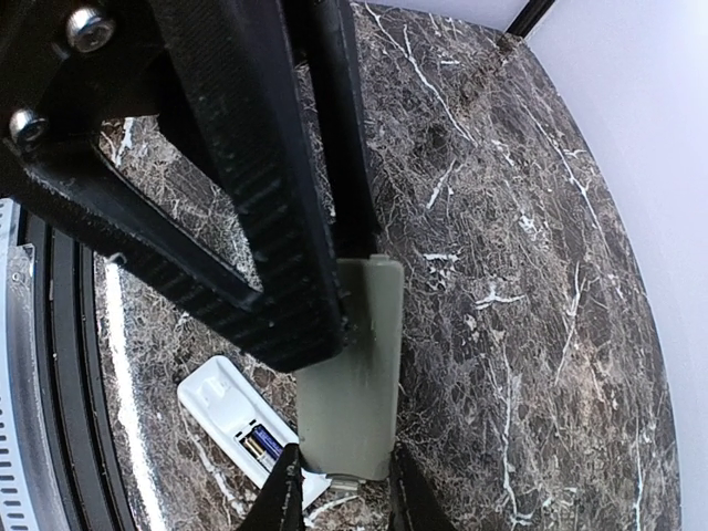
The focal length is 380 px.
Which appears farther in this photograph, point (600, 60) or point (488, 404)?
point (600, 60)

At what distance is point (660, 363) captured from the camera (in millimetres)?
433

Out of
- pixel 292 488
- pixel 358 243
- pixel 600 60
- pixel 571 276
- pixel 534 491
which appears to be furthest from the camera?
pixel 600 60

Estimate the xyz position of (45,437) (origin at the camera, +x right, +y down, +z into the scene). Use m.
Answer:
(-0.232, 0.133, 0.210)

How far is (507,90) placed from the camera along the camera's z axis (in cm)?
50.9

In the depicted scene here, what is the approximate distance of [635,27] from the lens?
408 mm

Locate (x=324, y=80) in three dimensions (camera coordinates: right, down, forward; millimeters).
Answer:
(-4, -43, 80)

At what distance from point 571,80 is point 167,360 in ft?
2.505

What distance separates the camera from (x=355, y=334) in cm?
8.0

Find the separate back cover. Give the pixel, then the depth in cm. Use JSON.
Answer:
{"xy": [351, 375], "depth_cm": 8.2}

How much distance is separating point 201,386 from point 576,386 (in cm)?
39.3

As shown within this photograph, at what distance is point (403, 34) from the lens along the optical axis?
480 millimetres

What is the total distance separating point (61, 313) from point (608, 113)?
2.598 ft

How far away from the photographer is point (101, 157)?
61 mm

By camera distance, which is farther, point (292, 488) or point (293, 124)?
point (292, 488)

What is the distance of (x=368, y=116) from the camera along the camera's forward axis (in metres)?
0.401

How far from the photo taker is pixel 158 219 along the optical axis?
0.061 metres

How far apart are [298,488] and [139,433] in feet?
0.754
